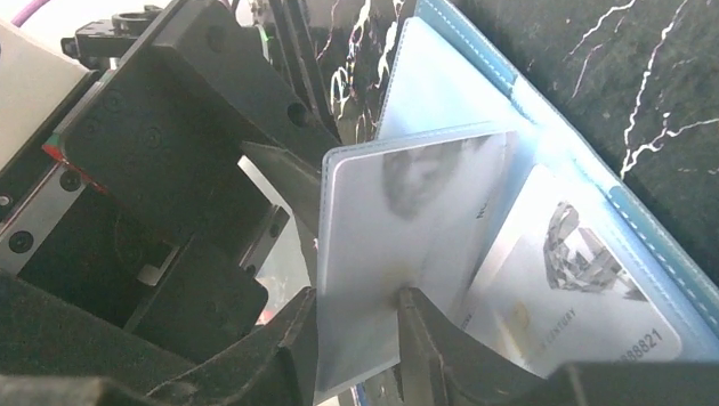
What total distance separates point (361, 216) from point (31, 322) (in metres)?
0.080

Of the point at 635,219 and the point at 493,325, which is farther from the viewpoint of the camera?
the point at 493,325

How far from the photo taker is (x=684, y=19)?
9.6cm

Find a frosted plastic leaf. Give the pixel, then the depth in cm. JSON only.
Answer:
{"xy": [417, 216], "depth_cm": 13.0}

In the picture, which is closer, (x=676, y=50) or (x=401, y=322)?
(x=676, y=50)

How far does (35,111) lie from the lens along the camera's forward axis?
137mm

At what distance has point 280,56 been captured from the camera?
400mm

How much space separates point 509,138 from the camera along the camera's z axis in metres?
0.134

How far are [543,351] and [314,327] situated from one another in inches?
2.43

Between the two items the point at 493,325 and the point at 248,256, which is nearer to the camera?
the point at 493,325

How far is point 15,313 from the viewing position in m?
0.109

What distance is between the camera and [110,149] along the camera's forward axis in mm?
136

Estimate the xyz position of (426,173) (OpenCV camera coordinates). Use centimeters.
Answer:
(1.7, -0.7, 12.4)

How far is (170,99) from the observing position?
0.148 m

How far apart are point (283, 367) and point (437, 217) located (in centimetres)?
6.4

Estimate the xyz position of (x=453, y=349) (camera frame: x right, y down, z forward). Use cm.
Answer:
(1.7, 2.7, 9.0)

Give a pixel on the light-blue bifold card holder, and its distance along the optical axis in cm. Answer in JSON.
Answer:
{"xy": [452, 80], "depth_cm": 15.9}

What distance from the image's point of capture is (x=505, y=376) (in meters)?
0.075

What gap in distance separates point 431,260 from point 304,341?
51mm
